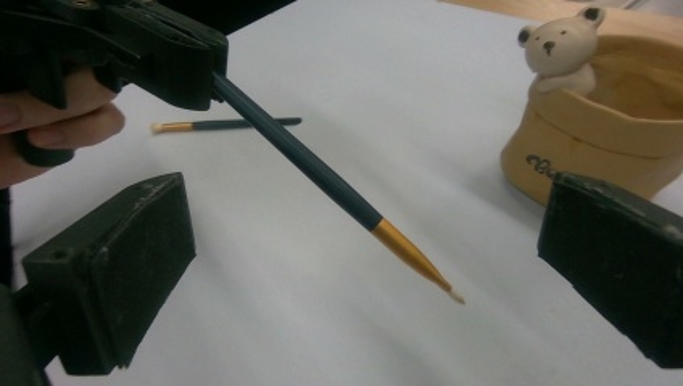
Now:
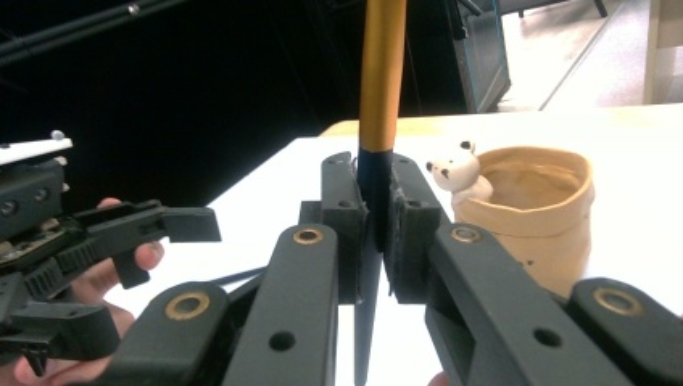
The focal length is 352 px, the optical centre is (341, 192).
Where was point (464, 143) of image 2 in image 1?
[590, 12]
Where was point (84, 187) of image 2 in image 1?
out of view
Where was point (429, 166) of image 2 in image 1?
[523, 35]
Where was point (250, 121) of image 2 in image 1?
out of view
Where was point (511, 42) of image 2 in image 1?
out of view
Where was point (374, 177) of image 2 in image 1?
moved
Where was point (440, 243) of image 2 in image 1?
on the gripper
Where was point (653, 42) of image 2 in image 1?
out of view
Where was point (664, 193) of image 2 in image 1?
out of view
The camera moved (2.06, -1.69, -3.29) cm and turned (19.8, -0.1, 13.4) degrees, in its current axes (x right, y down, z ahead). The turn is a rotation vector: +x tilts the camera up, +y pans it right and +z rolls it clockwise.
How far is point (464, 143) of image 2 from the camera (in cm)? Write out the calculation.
In image 1: (590, 12)
Lens distortion: small
Corrected for the turn = (590, 12) rotated by (-19.8, 0.1, -13.4) degrees = (531, 102)
Parallax in x = 531 - 464 = 67 px
Pixels from centre = 531 - 341 = 190 px
Depth = (focal length × move right - pixels from centre × move ahead) / parallax = (352 × 2.06 - 190 × (-3.29)) / 67 = (725.12 - (-625.1)) / 67 = 1350.22 / 67 = 20.2 cm
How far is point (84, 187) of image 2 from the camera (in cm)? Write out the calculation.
In image 1: out of view, so can't triangulate
Estimated depth ≈ 99.3 cm
